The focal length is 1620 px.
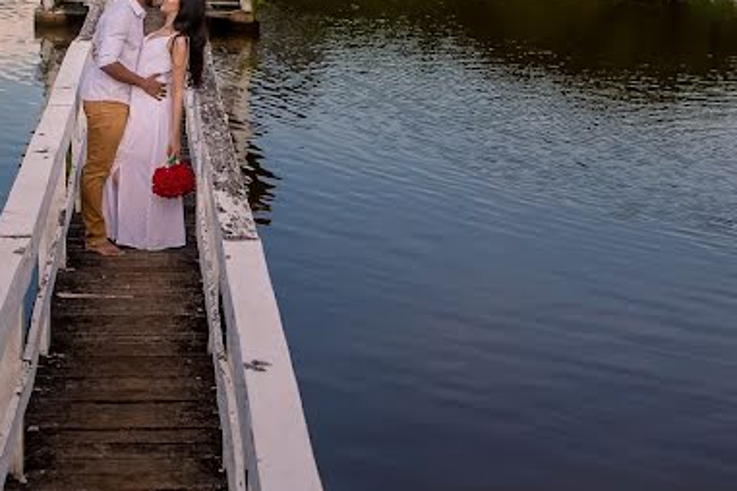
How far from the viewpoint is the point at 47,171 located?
7773 millimetres

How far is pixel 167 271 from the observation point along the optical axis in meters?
8.98

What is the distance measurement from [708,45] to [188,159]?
16.8 meters

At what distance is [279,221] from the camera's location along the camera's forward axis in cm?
1354

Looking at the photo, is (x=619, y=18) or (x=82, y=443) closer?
(x=82, y=443)

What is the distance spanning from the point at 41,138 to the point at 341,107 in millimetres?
10435

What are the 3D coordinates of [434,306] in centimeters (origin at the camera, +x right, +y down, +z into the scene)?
(46, 42, 1137)

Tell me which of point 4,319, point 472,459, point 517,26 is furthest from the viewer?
point 517,26

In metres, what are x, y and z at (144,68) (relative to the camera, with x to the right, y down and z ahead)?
(-1.26, -0.99, 9.13)

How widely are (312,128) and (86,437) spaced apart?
428 inches

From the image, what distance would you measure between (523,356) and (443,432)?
1432 mm

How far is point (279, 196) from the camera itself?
47.3 feet

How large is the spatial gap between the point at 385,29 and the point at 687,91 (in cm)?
678

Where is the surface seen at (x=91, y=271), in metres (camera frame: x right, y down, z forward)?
(-1.50, 0.14, 8.93)

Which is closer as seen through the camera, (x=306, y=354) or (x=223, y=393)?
(x=223, y=393)

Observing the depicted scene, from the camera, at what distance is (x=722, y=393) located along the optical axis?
9.83m

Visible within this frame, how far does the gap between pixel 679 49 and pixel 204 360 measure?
18.7 m

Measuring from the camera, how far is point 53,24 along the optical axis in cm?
2446

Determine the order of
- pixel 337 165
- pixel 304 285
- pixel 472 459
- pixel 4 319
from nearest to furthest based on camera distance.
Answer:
pixel 4 319 → pixel 472 459 → pixel 304 285 → pixel 337 165

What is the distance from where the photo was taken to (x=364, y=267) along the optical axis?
12.3m

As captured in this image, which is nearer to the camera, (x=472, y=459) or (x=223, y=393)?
(x=223, y=393)

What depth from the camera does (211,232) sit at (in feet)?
24.9

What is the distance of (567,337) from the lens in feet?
35.4
